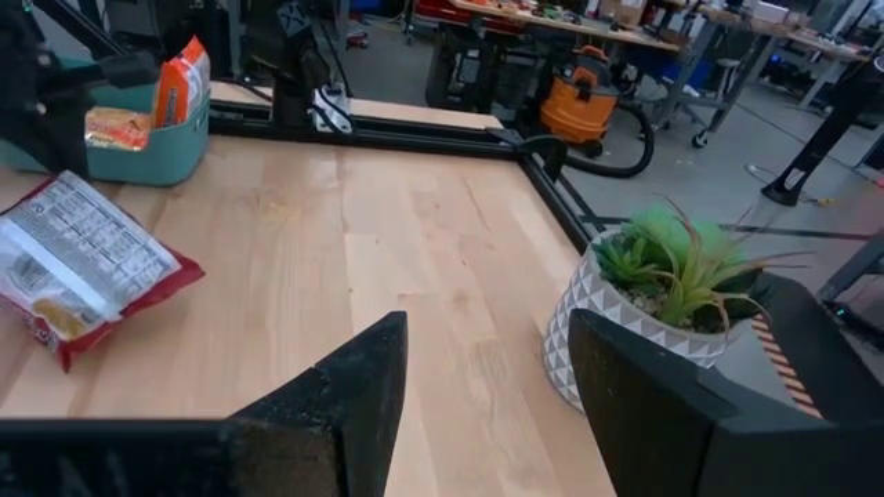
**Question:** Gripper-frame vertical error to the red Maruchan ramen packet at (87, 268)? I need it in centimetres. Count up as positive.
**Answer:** -6.9

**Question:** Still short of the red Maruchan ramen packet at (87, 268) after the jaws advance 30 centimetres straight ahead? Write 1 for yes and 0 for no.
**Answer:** 0

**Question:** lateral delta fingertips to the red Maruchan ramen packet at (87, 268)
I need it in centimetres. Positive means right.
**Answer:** -26.9

